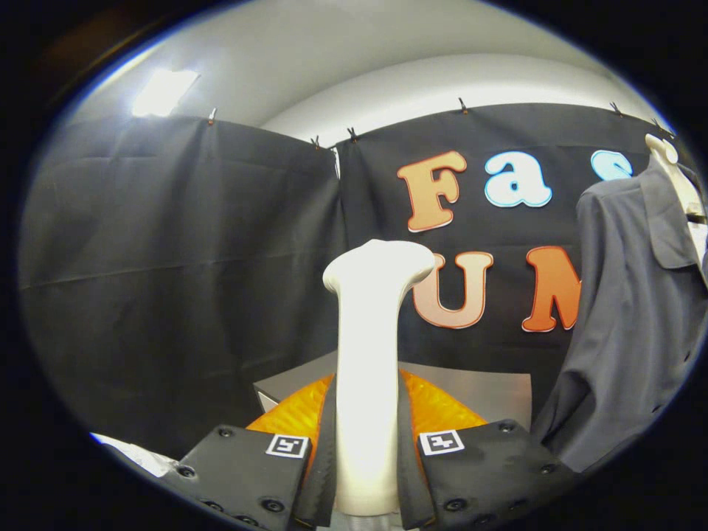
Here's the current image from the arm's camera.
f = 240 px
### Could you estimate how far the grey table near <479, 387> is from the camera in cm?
37.6 cm

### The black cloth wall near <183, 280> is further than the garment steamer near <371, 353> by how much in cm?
46.2 cm

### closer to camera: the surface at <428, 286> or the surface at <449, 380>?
the surface at <449, 380>

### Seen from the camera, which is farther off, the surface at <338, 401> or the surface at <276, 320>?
the surface at <276, 320>

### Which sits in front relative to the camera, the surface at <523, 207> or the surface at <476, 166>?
the surface at <523, 207>

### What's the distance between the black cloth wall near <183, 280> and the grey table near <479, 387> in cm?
81.0 cm

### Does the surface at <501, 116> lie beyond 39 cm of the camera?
yes

